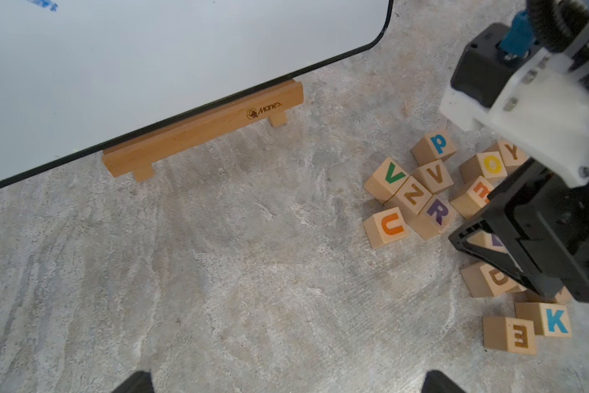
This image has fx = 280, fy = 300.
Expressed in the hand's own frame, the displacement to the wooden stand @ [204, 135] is 0.079 meters left, 0.036 meters up and 0.206 meters forward.
